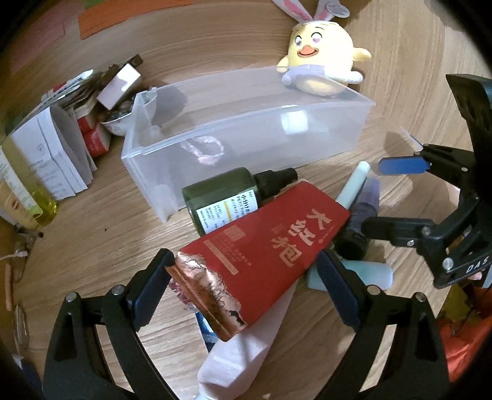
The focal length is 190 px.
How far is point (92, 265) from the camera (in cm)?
13.1
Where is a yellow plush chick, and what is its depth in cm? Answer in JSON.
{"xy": [334, 58], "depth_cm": 24.8}
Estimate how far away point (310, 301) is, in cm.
11.5
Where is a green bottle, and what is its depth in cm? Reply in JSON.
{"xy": [217, 200], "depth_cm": 12.7}
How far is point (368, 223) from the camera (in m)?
0.109
